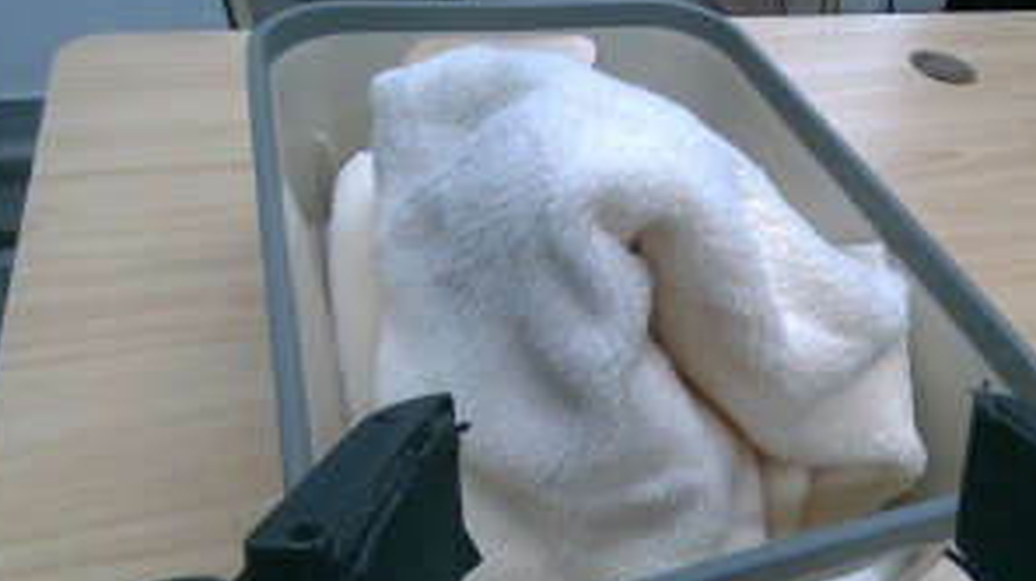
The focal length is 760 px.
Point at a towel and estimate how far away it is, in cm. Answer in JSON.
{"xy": [628, 330], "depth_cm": 16.4}
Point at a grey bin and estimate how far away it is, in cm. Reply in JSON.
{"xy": [288, 330], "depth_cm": 17.6}
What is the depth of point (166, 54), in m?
0.415
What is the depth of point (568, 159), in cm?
15.7
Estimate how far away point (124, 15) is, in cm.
119.9
